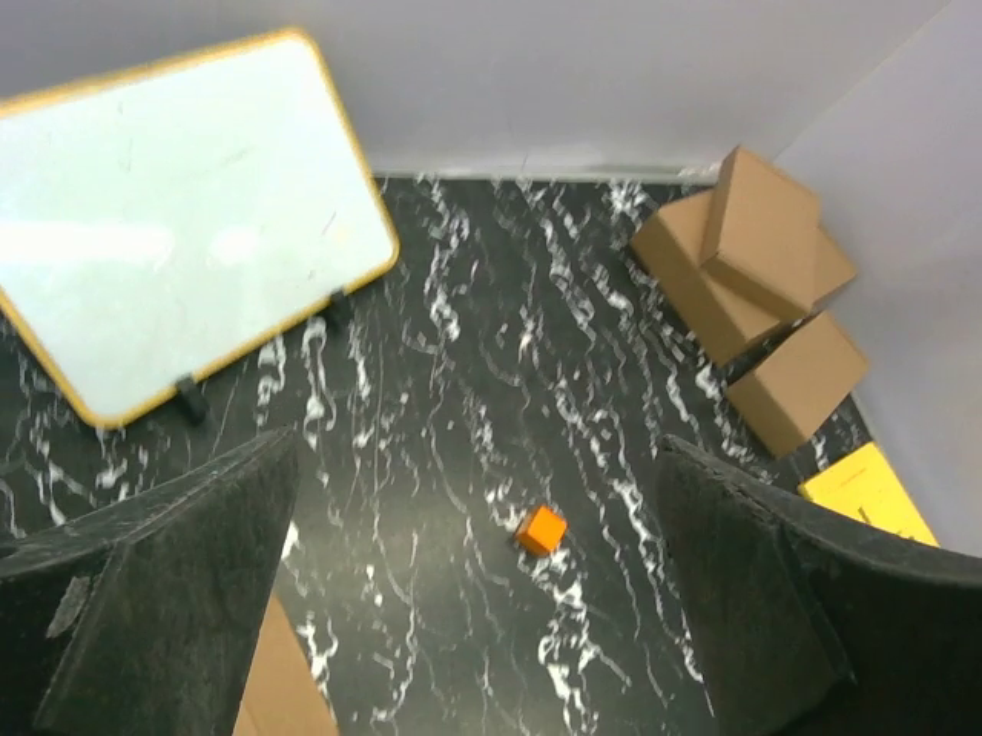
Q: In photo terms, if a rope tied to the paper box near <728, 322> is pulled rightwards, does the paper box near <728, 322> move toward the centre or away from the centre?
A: Away from the centre.
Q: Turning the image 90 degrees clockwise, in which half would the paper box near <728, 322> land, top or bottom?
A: Bottom.
